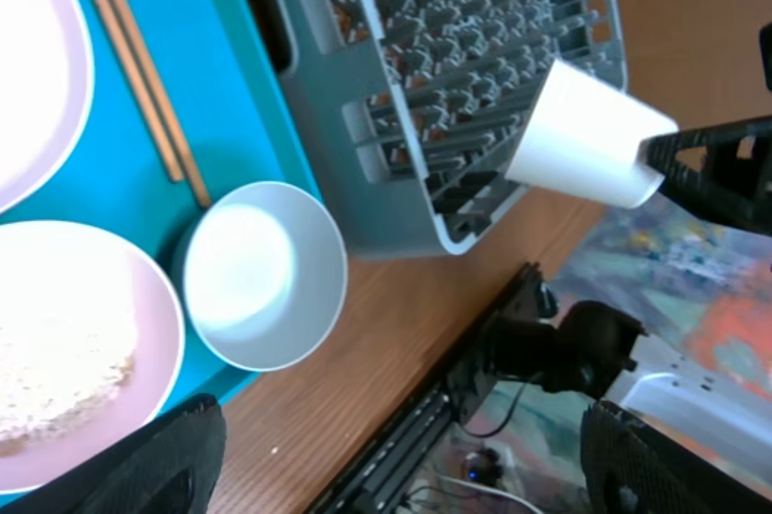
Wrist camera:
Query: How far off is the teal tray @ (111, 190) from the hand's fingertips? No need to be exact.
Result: 26 centimeters
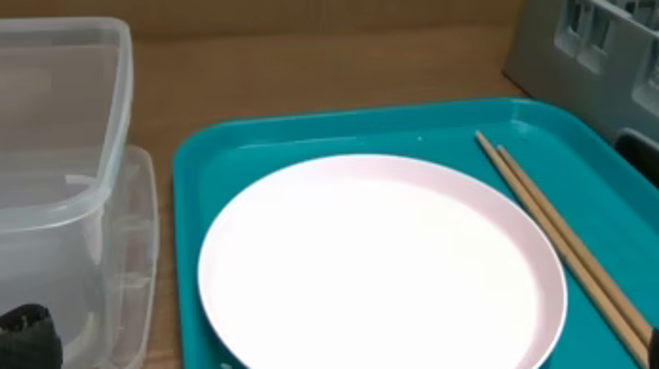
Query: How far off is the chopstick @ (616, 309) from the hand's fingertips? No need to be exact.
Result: 27 centimeters
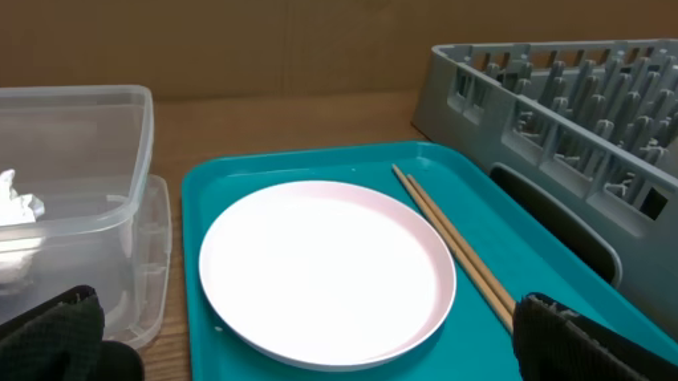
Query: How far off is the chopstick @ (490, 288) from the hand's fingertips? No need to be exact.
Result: 27 centimeters
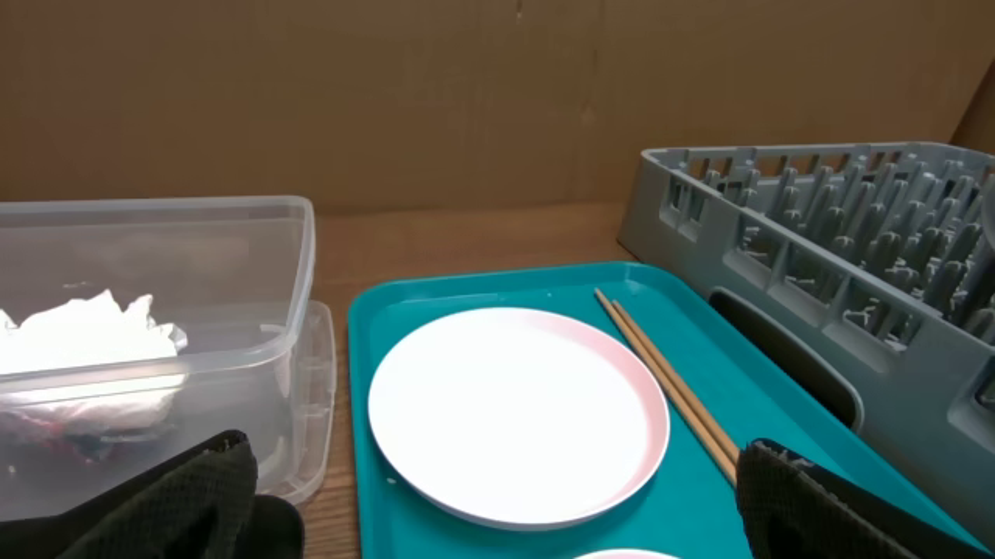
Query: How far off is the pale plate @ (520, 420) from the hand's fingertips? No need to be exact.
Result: 24 centimeters
